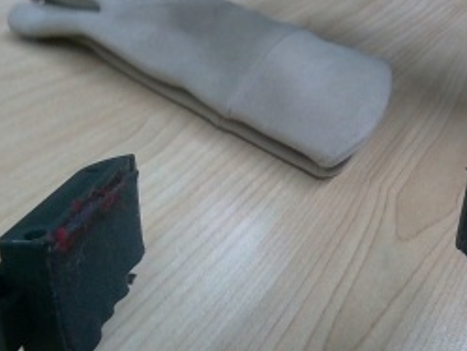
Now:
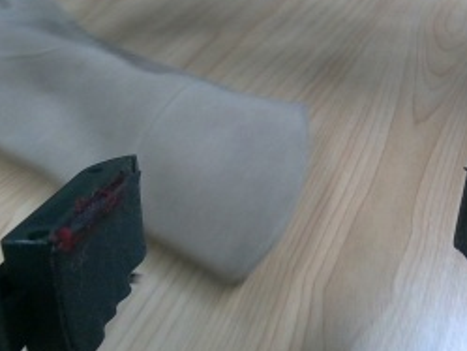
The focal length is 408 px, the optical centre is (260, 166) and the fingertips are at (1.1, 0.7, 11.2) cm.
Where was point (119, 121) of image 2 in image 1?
[240, 49]
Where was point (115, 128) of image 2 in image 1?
[238, 54]
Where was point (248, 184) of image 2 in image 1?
[340, 99]
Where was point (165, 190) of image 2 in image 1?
[276, 97]
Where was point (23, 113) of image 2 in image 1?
[167, 44]
